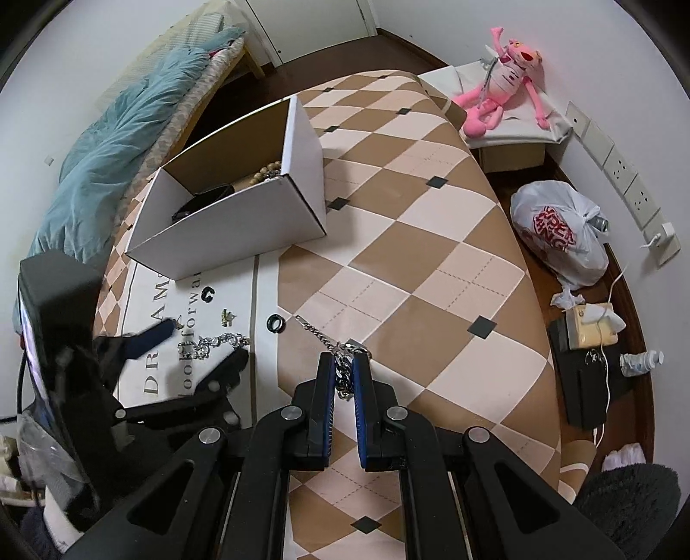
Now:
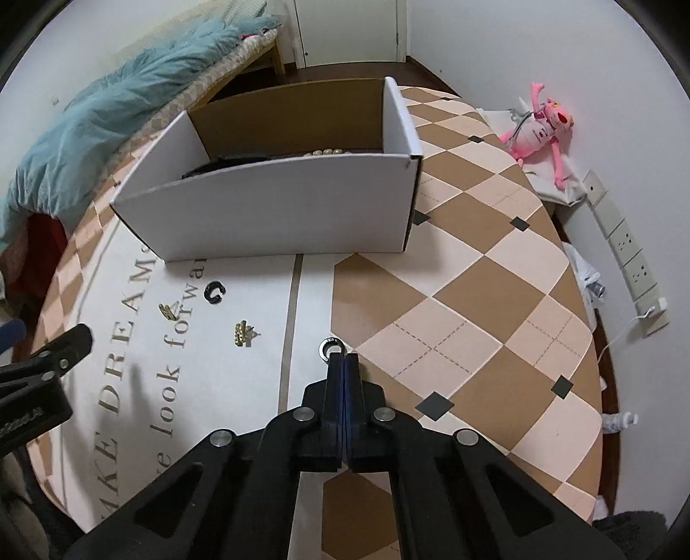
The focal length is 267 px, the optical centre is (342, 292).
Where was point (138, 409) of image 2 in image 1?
[169, 387]
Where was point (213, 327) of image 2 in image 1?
[209, 318]
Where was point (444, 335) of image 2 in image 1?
[357, 294]
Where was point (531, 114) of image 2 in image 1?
[498, 60]
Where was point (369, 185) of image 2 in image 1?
[268, 202]
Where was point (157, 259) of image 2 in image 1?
[169, 280]
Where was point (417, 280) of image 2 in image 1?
[336, 254]
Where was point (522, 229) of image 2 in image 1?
[439, 187]
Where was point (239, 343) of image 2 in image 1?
[225, 324]
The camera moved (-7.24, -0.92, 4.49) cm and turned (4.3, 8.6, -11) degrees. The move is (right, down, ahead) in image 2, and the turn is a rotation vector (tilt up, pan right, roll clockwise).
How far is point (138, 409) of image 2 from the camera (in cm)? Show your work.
Match in image 1: (169, 387)
Lens distortion: too large to triangulate
Depth by eye ~ 12.2 cm
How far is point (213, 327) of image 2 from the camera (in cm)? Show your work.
Match in image 1: (209, 318)
Lens distortion: too large to triangulate
Depth by eye ~ 14.5 cm
